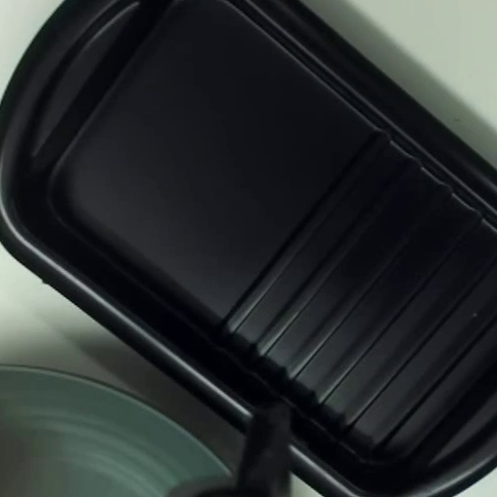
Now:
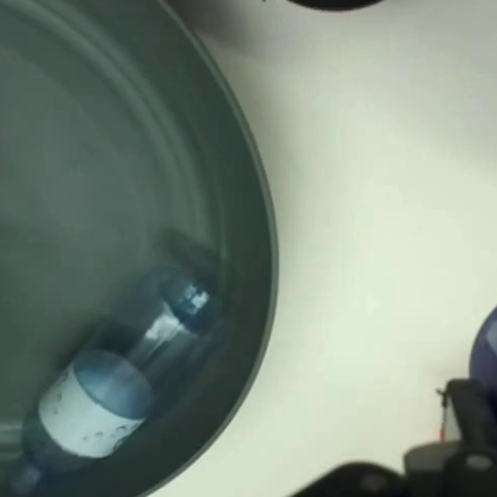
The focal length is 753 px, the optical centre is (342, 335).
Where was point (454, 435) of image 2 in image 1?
on the gripper
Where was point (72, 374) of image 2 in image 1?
out of view
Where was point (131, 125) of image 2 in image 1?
out of view
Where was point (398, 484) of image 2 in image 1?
on the gripper
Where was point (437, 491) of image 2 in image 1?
on the gripper
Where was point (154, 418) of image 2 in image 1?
out of view
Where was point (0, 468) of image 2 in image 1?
out of view
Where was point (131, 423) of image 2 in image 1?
out of view
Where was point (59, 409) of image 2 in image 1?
out of view
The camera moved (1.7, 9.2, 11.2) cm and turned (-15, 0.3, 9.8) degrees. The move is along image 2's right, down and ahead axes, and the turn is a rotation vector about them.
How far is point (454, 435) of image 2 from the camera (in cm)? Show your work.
Match in image 1: it moves with the camera, so can't triangulate
Depth by eye ≈ 14.9 cm
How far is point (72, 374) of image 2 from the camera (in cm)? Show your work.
Match in image 1: out of view, so can't triangulate
Depth by eye ≈ 28.8 cm
